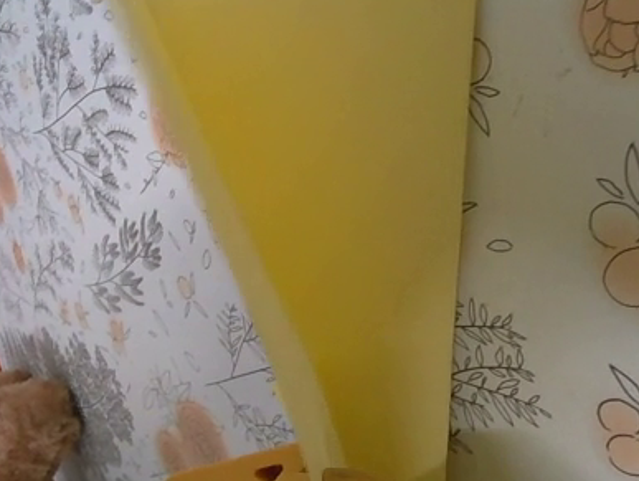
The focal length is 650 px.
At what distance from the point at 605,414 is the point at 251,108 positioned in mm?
101

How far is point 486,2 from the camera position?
0.400 feet

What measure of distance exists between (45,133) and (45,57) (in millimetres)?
42

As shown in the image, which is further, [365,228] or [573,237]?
[365,228]

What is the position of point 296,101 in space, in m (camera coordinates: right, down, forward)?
(-0.005, -0.031, 0.147)

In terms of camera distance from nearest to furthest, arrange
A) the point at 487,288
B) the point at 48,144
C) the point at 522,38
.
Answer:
the point at 522,38, the point at 487,288, the point at 48,144

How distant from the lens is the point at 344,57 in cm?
13.9

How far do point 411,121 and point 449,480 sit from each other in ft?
0.306

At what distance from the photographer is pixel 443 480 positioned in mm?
162

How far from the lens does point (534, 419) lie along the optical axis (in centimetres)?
14.0

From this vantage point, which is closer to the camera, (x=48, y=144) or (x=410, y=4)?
(x=410, y=4)

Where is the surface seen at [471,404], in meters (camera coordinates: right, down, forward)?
(0.036, 0.039, 0.153)

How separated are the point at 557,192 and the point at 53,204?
28.4 centimetres

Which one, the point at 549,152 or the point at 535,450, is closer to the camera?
the point at 549,152

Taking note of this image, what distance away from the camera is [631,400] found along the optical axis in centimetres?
12.1

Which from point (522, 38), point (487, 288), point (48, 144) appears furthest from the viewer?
point (48, 144)

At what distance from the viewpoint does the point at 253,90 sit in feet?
0.500

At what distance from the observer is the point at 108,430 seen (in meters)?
0.381

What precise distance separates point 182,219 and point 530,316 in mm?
141

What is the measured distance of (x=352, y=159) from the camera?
0.472ft

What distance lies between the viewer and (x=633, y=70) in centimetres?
10.6

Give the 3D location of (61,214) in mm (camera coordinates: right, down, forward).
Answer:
(-131, -13, 332)
